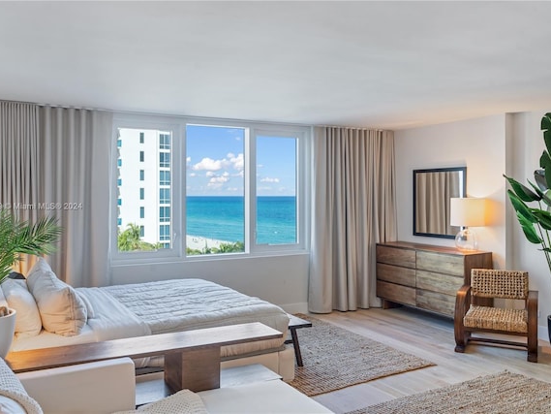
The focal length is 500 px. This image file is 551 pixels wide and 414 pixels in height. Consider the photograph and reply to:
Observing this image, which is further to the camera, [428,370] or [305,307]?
[305,307]

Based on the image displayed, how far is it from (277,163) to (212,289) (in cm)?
228

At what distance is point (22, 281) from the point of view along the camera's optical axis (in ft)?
12.2

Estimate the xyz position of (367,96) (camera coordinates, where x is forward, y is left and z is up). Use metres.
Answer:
(4.36, -0.79, 0.95)

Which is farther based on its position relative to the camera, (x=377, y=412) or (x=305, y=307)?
(x=305, y=307)

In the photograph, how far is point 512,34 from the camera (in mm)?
2690

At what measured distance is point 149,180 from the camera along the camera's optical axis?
18.0ft

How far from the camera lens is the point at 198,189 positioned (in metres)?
6.00

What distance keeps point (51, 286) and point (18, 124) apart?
6.95 feet

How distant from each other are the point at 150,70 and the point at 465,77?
2242mm

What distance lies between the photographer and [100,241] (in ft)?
16.4

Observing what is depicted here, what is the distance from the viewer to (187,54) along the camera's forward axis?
120 inches

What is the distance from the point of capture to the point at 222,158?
20.1ft

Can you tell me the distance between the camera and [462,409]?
3325mm

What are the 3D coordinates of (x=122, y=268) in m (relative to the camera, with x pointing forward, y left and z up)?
(5.20, 1.59, -0.63)

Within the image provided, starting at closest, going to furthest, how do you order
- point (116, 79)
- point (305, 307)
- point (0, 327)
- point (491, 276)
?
point (0, 327)
point (116, 79)
point (491, 276)
point (305, 307)

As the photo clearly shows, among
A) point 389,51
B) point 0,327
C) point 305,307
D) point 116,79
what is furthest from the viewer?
point 305,307

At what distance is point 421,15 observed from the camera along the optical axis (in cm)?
240

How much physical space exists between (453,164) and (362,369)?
291 cm

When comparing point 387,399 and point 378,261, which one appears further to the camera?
point 378,261

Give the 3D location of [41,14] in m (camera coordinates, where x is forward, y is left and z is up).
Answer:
(2.37, 1.11, 0.91)

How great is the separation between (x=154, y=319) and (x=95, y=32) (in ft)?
6.21

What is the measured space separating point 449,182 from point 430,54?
318 centimetres
